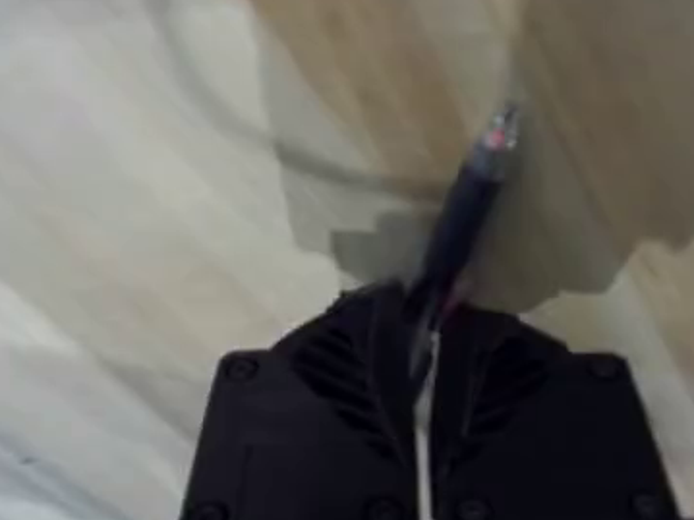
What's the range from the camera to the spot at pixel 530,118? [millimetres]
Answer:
Roughly 160 millimeters.
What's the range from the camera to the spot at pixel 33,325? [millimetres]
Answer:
Roughly 255 millimeters.
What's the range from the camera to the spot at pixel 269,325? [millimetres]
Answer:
Roughly 228 millimeters.
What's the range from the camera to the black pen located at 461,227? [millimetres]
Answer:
Roughly 178 millimeters.
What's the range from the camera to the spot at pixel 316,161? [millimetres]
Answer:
Roughly 182 millimeters.
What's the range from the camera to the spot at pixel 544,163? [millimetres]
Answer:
Roughly 167 millimeters.
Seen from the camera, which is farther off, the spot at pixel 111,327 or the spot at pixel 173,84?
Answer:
The spot at pixel 111,327.
